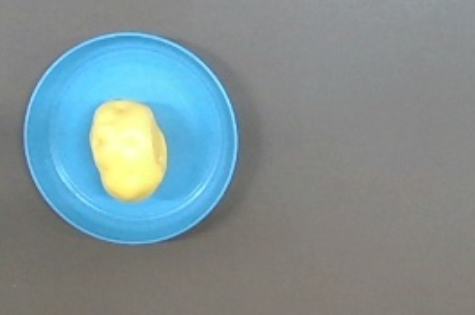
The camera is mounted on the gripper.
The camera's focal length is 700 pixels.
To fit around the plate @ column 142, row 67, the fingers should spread 20 cm.
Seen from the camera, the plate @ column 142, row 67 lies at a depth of 65 cm.
